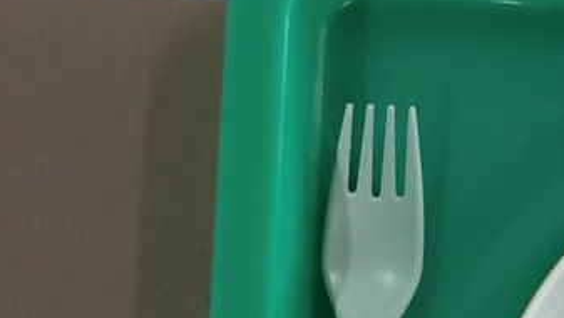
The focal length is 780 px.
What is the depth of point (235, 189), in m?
0.171
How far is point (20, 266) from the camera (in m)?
0.198
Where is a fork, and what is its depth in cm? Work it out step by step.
Pixel: (374, 228)
Edge pixels: (332, 300), (410, 300)
Size in pixels = 410 − 332 = 78 px
Physical size ≈ 2.0 cm
Depth = focal length × physical size / size in pixels = 780 × 2.0 / 78 = 20.0 cm
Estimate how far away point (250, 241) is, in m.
0.171
